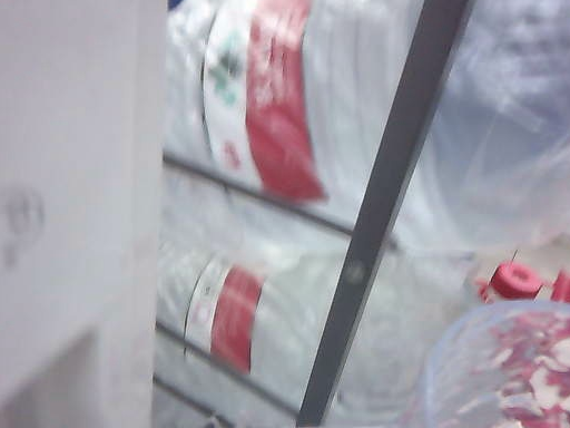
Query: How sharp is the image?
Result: Blurry, with soft details
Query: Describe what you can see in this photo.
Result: Large clear plastic bottles or packages with red and white labels sit on a dark metal rack, seen at a tilt. A plain white surface fills the left side. At the lower right there is a clear rounded item with a red and white pattern, with some red objects behind it.
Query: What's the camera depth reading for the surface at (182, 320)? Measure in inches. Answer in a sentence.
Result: It's about 22.7 inches away.
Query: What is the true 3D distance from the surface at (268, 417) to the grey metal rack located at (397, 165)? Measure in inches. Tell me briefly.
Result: Roughly 14.1 inches in a straight line.
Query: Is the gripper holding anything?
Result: No gripper or held object is clearly visible
